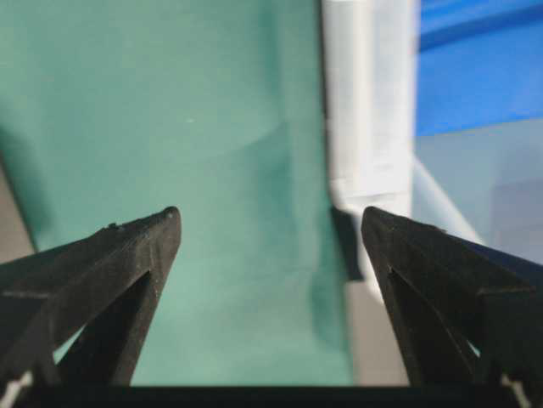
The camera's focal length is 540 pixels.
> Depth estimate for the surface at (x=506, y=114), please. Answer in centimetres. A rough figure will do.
35 cm
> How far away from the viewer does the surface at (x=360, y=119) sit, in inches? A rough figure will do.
8 in
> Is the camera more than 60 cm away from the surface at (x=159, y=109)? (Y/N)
N
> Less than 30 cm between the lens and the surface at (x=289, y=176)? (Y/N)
N
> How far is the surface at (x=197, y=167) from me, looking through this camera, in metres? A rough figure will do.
0.37 m
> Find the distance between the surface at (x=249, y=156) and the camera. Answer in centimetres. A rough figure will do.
37 cm
